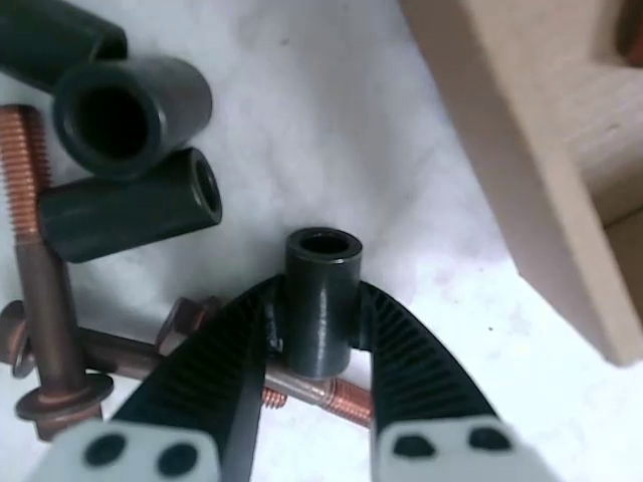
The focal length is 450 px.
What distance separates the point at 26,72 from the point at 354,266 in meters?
0.075

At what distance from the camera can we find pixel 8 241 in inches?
4.27

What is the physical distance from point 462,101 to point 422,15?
0.058 ft

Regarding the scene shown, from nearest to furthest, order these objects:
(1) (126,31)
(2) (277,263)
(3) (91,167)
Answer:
(3) (91,167) < (1) (126,31) < (2) (277,263)

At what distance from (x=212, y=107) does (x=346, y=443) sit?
4.00 inches

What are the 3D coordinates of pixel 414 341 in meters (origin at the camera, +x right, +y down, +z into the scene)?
(0.018, 0.022, 0.100)

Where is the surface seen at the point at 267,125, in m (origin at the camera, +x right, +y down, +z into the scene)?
(-0.015, -0.026, 0.103)

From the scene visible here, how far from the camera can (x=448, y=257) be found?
0.117m

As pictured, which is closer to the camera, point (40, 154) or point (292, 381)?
point (40, 154)

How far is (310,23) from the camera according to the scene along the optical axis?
96 millimetres

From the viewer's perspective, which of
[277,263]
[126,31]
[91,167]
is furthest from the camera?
[277,263]

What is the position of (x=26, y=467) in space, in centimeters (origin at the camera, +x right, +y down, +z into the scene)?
(-9.0, 6.6, 13.2)

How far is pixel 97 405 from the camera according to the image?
0.102 metres

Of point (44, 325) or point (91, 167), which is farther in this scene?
point (44, 325)

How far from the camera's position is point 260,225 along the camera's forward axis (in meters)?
0.111

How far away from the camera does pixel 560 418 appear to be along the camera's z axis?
138 mm

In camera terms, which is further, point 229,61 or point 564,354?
point 564,354

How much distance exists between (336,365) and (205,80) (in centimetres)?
7.4

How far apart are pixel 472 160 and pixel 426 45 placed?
0.028 meters

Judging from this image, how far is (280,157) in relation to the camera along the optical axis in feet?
0.346

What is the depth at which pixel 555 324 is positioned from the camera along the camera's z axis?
126mm

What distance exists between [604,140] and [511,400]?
77mm

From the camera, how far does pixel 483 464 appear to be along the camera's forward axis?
0.071 meters
